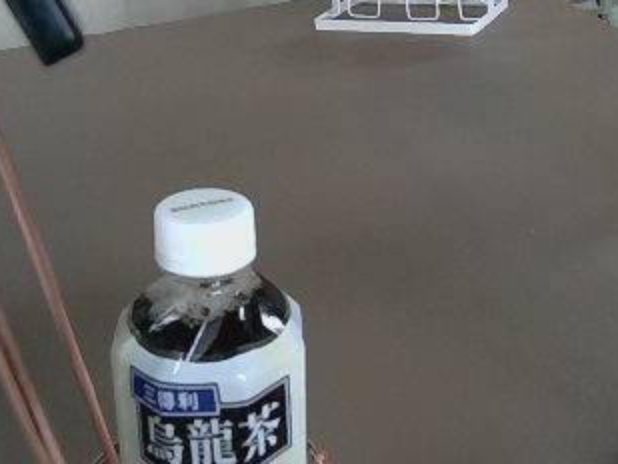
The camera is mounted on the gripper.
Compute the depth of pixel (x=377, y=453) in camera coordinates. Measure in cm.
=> 49.4 cm or so.
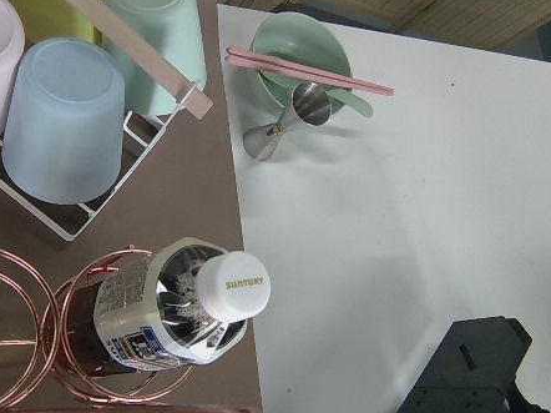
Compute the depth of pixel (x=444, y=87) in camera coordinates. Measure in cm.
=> 87.8 cm or so.
